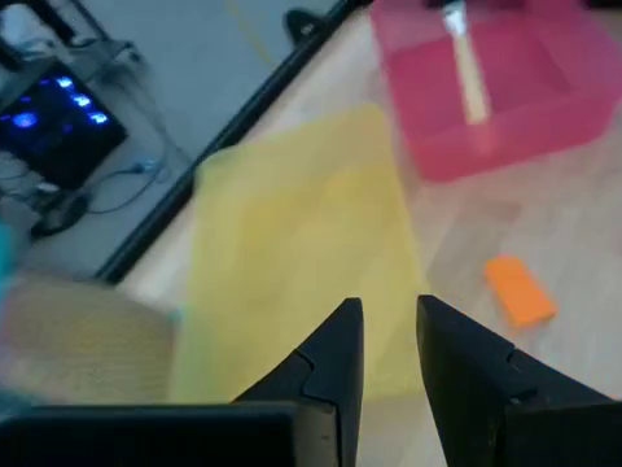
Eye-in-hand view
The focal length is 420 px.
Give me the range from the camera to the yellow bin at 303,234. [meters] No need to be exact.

Roughly 0.42 m from the viewpoint.

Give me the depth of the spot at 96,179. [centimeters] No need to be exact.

It's 231 cm away.

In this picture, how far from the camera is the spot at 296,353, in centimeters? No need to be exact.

Around 7 cm.

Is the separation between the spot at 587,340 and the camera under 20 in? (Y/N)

Y

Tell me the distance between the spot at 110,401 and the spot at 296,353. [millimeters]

245 mm or so.

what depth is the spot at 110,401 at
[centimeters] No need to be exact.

It's about 27 cm away.

